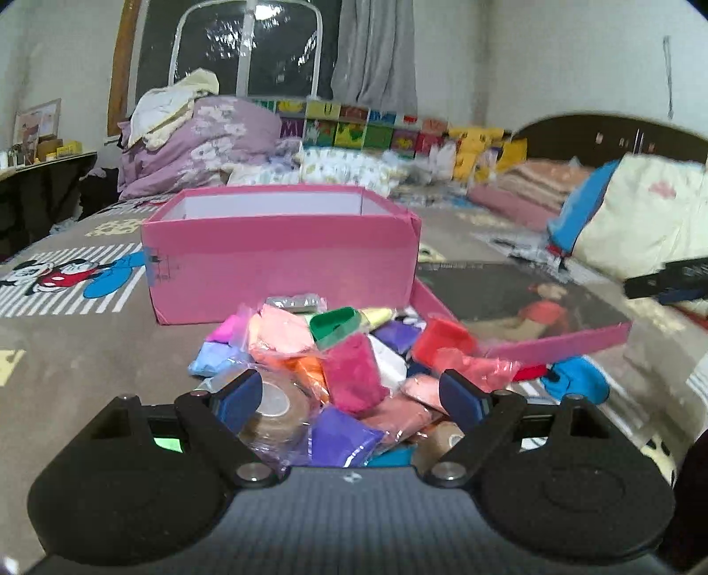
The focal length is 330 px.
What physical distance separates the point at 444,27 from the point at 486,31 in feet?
1.16

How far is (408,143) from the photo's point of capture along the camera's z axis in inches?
73.53

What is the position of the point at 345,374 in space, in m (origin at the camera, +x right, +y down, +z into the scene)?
(-0.004, 0.053, 0.218)

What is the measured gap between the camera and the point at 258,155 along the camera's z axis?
1.23 m

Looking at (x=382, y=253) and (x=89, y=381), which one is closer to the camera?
(x=89, y=381)

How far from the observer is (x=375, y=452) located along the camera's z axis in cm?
18.4

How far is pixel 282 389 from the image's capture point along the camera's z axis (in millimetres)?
186

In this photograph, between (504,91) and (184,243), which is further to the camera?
(504,91)

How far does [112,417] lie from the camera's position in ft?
0.24

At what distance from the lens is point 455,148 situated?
5.911 ft

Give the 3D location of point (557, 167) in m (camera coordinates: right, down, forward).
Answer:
(0.804, -0.497, 1.039)

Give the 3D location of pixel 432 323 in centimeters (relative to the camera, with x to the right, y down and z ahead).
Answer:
(6.2, 2.2, 25.0)

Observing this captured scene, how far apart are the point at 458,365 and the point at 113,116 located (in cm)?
204.8

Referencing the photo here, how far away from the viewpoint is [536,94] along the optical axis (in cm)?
143.2

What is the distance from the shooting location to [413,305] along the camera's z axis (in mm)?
389

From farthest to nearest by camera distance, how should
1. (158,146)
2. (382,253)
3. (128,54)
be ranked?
(128,54) > (158,146) > (382,253)

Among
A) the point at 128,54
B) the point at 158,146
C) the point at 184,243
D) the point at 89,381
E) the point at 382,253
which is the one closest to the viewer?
the point at 89,381

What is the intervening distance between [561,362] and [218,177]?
47.38 inches

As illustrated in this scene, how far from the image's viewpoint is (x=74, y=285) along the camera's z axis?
1.175ft

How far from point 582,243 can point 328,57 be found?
1.61m

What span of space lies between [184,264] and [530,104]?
2034mm

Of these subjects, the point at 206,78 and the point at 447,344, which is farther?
the point at 206,78

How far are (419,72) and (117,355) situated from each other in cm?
213.8
